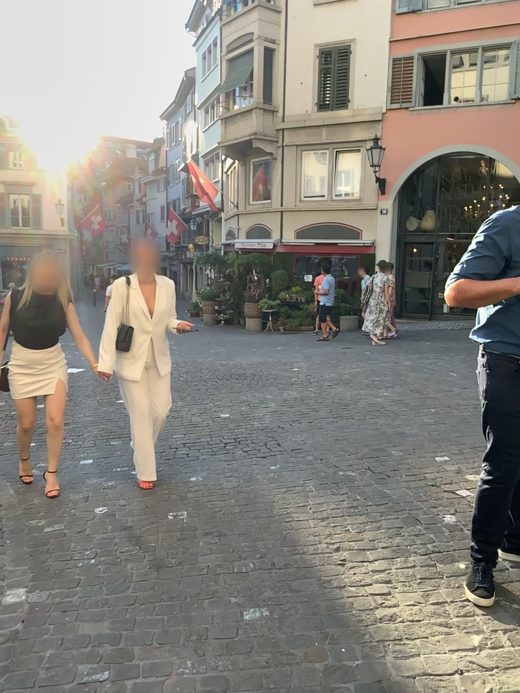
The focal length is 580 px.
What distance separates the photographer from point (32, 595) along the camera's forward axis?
2.51 meters

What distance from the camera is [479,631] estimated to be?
2.16 meters

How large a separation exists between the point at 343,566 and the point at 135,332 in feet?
6.36

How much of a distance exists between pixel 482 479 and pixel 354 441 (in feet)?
7.69

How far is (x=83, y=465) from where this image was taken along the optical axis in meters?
4.36

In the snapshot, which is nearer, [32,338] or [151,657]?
[151,657]

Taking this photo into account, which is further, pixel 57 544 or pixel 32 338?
pixel 32 338

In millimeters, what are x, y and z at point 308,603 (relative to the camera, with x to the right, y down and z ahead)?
(207, 1100, 2395)

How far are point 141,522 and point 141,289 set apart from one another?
1.43m

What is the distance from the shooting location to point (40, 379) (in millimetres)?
3658

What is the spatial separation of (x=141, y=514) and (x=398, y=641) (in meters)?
1.79

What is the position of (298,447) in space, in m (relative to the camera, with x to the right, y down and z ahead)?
(0.31, 0.87, 4.65)

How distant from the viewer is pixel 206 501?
3602 mm

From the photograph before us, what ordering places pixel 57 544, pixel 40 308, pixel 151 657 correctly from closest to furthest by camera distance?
pixel 151 657 < pixel 57 544 < pixel 40 308

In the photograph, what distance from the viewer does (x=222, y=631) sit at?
2213mm

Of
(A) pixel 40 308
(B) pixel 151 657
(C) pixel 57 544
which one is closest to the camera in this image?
(B) pixel 151 657

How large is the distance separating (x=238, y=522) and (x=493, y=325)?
1.81 metres

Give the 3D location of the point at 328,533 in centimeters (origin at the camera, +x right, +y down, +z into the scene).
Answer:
(37, 104, 308)

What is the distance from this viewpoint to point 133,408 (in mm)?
3795

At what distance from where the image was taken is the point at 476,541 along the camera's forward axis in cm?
246

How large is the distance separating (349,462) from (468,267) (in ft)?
7.32

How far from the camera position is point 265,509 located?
3439 mm

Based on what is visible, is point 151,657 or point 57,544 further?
point 57,544
